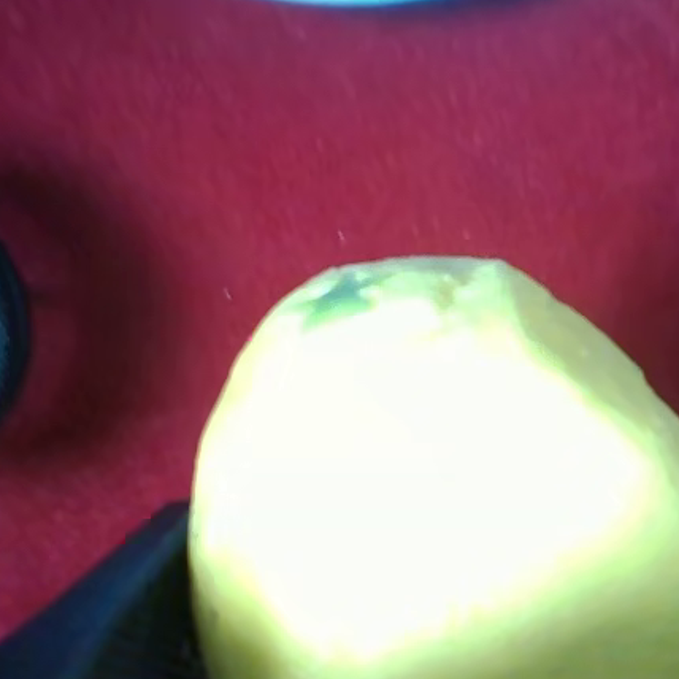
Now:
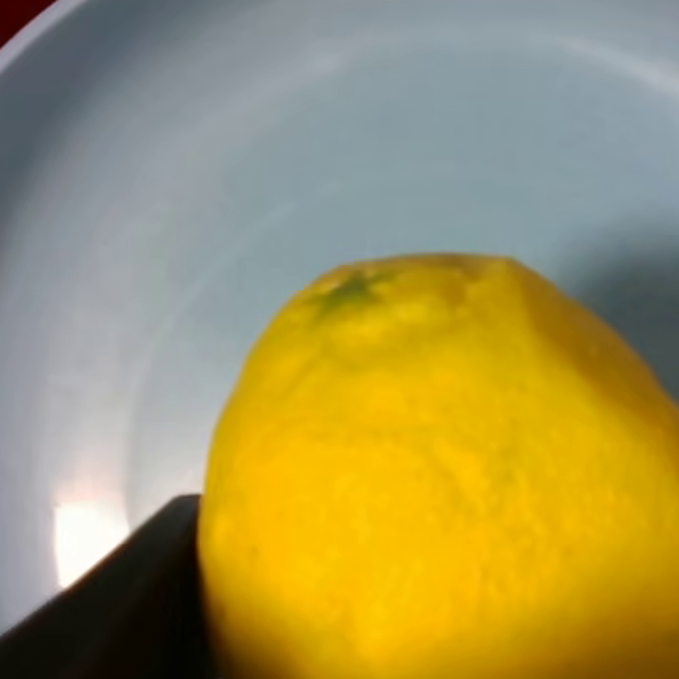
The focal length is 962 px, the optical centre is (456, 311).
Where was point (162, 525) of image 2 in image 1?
on the gripper
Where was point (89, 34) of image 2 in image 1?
out of view
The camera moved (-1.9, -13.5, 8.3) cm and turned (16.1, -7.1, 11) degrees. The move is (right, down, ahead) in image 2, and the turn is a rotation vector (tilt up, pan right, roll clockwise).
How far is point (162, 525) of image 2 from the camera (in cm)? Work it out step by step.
In image 1: it moves with the camera, so can't triangulate
Depth by eye ≈ 10.3 cm
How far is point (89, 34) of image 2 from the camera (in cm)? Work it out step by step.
In image 1: out of view, so can't triangulate
Depth by eye ≈ 17.5 cm
